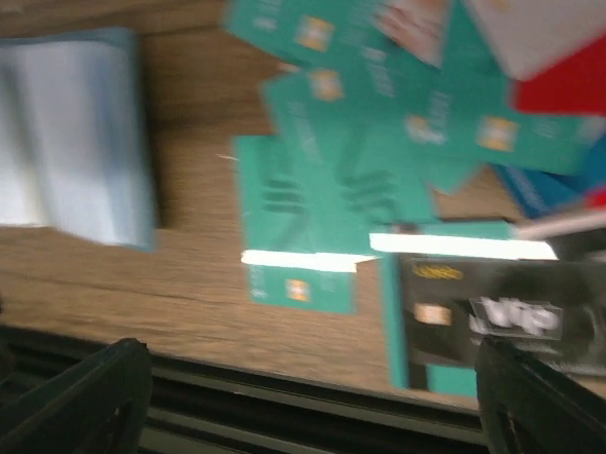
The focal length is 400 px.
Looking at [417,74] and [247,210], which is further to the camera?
[247,210]

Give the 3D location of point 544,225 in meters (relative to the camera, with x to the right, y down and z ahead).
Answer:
(0.092, -0.001, 0.150)

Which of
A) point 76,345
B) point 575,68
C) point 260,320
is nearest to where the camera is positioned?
point 575,68

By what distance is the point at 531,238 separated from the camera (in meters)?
0.15

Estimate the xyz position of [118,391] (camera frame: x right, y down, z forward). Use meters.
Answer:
(-0.039, 0.035, 0.086)

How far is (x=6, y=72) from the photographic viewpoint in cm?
20.4

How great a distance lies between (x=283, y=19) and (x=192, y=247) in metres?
0.12

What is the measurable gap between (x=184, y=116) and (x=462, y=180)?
0.424 ft

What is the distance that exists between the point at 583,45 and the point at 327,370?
0.18m

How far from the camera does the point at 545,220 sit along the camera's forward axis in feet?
0.49

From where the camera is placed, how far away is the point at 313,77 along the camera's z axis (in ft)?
0.54

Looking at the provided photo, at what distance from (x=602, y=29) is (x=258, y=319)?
0.614 feet

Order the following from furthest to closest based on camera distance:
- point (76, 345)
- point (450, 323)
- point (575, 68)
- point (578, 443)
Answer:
point (76, 345) → point (450, 323) → point (575, 68) → point (578, 443)

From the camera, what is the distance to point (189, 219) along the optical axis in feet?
0.69

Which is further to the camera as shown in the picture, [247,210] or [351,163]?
[247,210]

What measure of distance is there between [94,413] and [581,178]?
163 mm

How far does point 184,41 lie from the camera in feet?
0.59

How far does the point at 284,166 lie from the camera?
0.18m

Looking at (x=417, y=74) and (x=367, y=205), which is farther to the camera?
(x=367, y=205)

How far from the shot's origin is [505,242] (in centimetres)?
15.7

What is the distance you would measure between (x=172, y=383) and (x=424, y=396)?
0.510 ft

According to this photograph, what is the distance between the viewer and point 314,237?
18.7 centimetres

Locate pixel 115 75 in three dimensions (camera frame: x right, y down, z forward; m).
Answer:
(-0.086, -0.069, 0.182)
